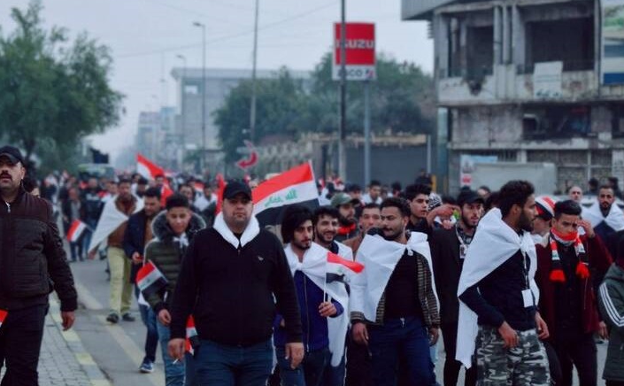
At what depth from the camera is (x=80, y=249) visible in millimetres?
26407

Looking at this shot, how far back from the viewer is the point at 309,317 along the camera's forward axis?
805cm

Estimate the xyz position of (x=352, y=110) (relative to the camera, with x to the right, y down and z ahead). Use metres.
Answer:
(2.44, -4.96, 76.10)

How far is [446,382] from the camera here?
31.6ft

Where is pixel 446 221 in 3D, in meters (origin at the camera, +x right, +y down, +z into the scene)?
(1.04, 0.22, 9.86)

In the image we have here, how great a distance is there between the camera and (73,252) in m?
25.9

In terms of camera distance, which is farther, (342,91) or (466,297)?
(342,91)

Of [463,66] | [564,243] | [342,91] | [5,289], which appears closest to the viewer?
[5,289]

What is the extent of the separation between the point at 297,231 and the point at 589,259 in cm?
227

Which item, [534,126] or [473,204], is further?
[534,126]

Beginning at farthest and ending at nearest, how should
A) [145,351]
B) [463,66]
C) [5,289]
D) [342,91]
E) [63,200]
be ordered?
1. [463,66]
2. [342,91]
3. [63,200]
4. [145,351]
5. [5,289]

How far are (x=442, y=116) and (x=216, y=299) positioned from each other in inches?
2098

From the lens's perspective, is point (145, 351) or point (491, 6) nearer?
point (145, 351)

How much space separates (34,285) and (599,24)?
1531 inches

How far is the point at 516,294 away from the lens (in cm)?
758

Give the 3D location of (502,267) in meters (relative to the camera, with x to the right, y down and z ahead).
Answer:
(1.14, 0.45, 7.61)

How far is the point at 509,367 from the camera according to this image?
756 cm

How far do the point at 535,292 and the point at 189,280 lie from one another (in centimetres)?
226

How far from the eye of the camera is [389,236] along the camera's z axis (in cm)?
835

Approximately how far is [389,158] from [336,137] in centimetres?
401

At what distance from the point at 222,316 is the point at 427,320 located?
77.3 inches

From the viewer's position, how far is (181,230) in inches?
361

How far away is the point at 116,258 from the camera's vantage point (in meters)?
15.8
